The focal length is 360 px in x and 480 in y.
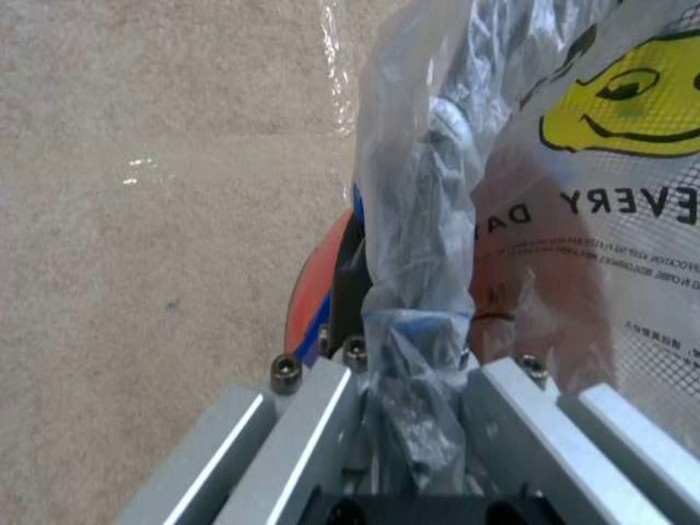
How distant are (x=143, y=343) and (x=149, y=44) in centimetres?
26.3

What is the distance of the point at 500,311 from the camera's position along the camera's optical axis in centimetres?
23.8

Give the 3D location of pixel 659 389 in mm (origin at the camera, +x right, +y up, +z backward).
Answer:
(152, -47, -175)

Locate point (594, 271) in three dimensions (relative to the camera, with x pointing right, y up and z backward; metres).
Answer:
(0.133, -0.004, -0.194)

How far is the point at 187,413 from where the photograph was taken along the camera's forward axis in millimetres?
361

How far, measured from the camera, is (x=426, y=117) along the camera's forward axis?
0.09 meters

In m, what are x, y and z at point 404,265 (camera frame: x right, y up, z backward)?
(0.014, -0.001, -0.092)

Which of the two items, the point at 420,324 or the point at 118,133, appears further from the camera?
the point at 118,133

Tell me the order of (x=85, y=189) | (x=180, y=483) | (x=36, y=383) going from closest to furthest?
(x=180, y=483)
(x=36, y=383)
(x=85, y=189)

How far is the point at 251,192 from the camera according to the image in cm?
42.4

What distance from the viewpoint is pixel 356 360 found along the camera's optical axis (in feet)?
0.32

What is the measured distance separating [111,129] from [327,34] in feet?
0.94

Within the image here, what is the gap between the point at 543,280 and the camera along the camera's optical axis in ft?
0.71

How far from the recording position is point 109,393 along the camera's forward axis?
1.125ft

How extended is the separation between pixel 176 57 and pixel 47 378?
292 millimetres

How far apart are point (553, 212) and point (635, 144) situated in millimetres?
46

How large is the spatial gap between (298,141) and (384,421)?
0.40 m

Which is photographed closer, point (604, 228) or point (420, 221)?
point (420, 221)

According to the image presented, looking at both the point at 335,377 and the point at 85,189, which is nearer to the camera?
the point at 335,377

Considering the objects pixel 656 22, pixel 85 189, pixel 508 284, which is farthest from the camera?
pixel 85 189

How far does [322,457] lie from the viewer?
75 mm

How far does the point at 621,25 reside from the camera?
0.12m

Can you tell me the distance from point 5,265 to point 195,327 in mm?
176
